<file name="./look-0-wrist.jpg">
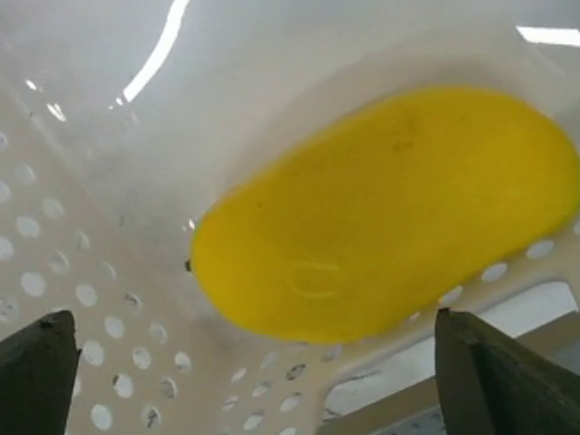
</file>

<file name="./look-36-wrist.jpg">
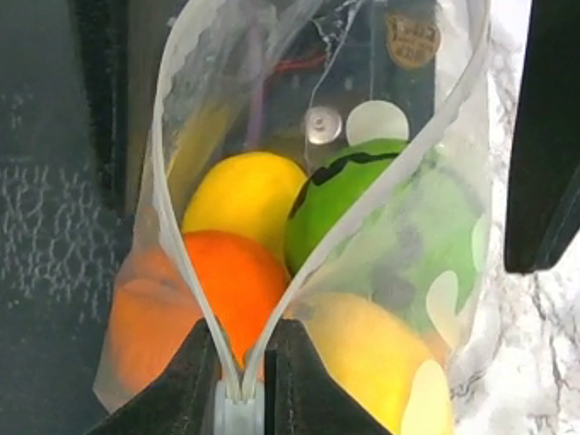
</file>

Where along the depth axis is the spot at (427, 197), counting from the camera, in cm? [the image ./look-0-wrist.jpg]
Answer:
around 18 centimetres
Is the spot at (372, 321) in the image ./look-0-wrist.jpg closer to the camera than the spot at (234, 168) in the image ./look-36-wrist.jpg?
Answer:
yes
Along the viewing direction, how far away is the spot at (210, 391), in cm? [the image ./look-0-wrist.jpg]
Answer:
around 24 centimetres
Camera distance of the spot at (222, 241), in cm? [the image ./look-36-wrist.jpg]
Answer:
around 25 centimetres
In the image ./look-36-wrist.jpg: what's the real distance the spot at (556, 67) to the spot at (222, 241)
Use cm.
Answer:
around 16 centimetres
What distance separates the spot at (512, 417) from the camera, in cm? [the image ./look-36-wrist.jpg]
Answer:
around 42 centimetres
